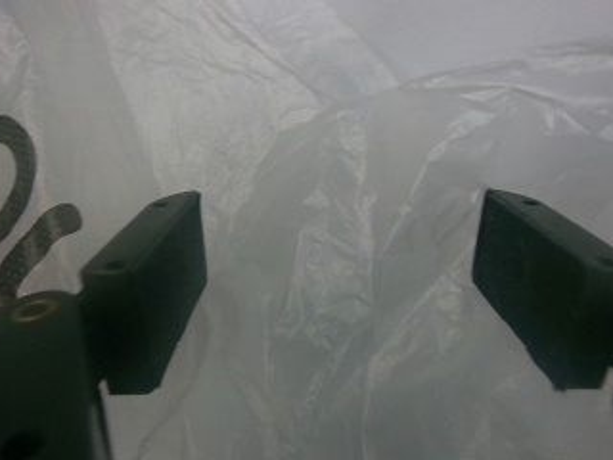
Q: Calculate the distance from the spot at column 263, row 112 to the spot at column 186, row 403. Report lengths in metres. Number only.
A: 0.106
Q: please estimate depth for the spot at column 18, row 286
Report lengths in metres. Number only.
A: 0.154
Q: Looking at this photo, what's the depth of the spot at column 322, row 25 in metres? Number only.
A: 0.158
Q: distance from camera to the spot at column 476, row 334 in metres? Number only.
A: 0.132
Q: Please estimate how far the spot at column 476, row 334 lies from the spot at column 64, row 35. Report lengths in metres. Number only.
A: 0.192
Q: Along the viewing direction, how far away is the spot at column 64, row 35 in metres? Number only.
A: 0.168
